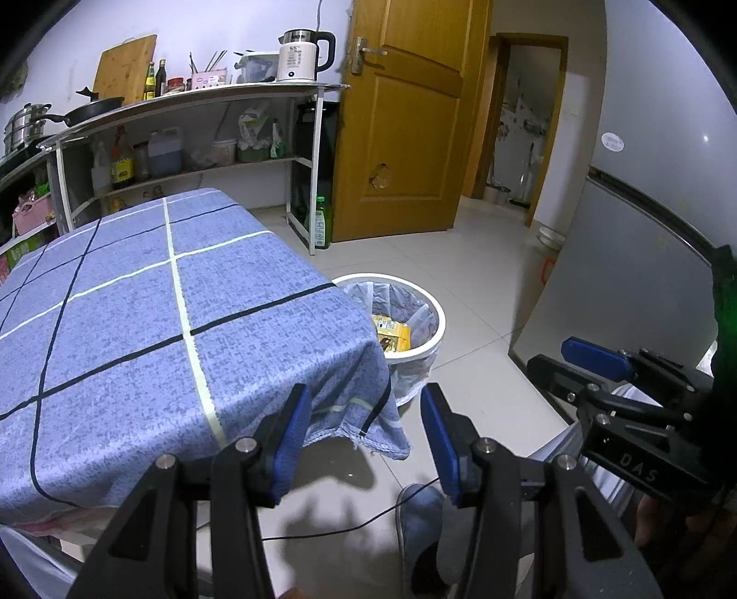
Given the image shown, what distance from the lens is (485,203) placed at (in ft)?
8.339

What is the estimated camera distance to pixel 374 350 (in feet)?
0.739

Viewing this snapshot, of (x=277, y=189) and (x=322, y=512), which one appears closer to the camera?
(x=322, y=512)

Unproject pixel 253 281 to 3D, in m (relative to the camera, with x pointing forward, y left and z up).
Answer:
(0.266, 0.111, 0.033)

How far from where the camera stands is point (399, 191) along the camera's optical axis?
4.295 ft

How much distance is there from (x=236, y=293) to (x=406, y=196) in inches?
50.70

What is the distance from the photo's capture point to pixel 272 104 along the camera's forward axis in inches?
39.12

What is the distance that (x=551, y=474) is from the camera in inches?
2.37

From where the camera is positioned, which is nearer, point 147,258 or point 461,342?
point 147,258

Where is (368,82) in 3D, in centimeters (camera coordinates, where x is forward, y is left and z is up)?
(87.6, -1.5, 96.2)

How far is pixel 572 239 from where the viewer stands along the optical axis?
54.3cm

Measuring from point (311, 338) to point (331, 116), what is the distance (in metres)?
1.297

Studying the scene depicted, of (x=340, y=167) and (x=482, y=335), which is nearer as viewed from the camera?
(x=482, y=335)

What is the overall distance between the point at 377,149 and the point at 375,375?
118.0cm

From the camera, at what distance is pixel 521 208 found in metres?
2.773

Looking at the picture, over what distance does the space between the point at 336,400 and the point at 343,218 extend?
1138 mm

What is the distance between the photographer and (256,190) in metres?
1.309

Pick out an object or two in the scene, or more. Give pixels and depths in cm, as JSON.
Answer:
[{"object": "bin", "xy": [435, 318], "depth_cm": 52.5}, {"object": "blue checked cloth", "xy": [138, 300], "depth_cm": 22.1}]
